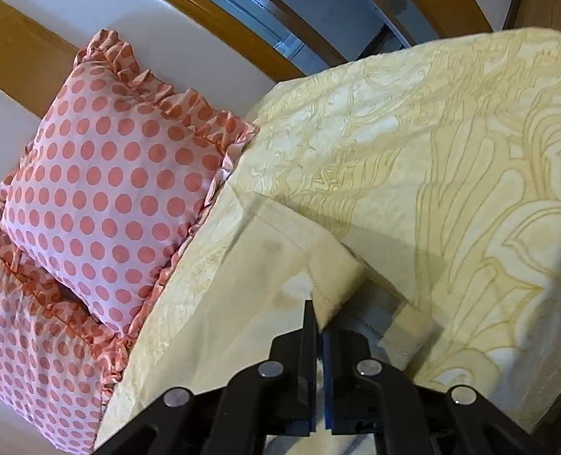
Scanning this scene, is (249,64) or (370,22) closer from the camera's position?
(249,64)

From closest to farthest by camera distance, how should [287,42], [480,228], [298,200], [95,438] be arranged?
[480,228] < [298,200] < [95,438] < [287,42]

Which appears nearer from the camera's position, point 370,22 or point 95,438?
point 95,438

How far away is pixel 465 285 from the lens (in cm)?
9.4

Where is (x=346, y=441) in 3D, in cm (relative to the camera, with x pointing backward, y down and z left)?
(-9.4, 8.2, -2.3)

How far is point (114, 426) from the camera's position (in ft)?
1.225

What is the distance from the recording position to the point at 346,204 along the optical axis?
172 mm

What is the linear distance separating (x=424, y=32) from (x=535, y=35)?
1294 mm

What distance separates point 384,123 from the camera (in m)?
0.183

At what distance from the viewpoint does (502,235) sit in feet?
0.293

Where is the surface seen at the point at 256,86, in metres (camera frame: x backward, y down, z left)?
(-0.636, -0.316, 0.060)

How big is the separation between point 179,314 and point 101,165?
0.873ft

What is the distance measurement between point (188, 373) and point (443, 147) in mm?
245

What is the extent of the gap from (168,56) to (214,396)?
2.180 feet

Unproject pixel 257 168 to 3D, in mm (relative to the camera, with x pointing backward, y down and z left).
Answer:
(-332, -64, 26)

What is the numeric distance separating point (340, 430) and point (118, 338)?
22.19 inches

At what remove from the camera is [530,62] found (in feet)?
0.338

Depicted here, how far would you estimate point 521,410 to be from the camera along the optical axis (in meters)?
0.062

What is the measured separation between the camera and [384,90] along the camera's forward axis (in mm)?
202

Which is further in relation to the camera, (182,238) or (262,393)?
(182,238)

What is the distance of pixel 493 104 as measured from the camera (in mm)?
116

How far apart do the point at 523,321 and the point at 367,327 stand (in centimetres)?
6.2

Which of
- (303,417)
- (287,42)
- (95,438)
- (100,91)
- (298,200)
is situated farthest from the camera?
(287,42)
